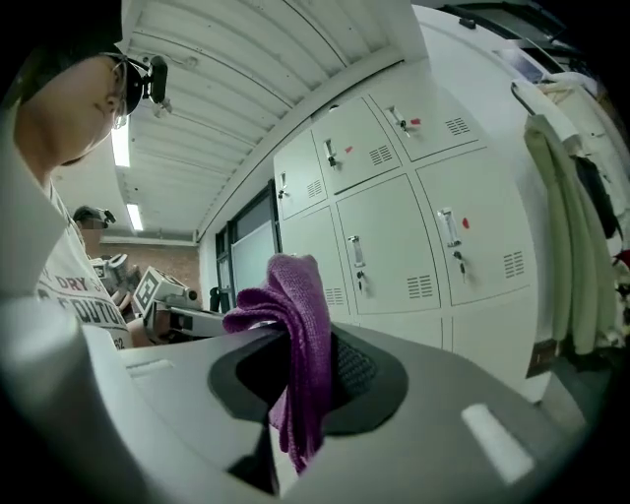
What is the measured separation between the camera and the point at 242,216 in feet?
9.447

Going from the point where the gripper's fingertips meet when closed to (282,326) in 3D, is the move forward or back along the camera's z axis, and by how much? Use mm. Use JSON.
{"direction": "back", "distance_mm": 18}

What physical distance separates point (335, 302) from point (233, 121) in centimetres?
211.0

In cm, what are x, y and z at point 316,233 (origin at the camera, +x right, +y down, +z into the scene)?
(1.7, -6.4, 60.8)

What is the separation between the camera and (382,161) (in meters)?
0.445

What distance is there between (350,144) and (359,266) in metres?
0.481

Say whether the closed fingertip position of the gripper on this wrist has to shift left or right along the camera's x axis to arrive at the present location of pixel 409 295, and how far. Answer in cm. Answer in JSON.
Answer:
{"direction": "right", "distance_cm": 30.3}

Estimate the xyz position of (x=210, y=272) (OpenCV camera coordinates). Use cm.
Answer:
(-264.9, 59.3, 340.4)

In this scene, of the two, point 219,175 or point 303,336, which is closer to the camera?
point 303,336

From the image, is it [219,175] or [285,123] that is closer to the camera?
[285,123]

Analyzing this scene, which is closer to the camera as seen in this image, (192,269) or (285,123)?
(285,123)

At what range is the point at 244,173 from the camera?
1.977 metres

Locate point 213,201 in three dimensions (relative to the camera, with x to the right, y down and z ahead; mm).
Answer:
(-2082, -1011, 2714)

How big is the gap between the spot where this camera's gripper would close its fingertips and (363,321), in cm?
46.2

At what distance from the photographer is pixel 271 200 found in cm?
206.4

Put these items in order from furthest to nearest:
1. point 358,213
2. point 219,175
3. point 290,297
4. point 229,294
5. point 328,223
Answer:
1. point 229,294
2. point 219,175
3. point 328,223
4. point 358,213
5. point 290,297

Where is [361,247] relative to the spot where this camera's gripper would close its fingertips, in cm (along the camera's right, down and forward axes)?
(17.6, -5.9, 38.7)

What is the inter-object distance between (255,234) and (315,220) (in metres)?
2.090

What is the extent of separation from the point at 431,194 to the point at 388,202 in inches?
5.37

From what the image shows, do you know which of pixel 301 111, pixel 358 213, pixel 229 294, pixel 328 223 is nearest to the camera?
pixel 358 213

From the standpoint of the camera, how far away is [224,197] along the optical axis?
2432mm

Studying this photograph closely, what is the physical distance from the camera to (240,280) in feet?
9.011

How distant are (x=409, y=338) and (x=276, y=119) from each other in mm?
2262

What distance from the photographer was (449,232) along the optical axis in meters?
0.332

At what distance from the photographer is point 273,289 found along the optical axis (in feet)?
0.316

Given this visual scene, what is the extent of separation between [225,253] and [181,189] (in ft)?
5.618

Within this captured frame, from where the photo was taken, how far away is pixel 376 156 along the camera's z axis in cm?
45.7
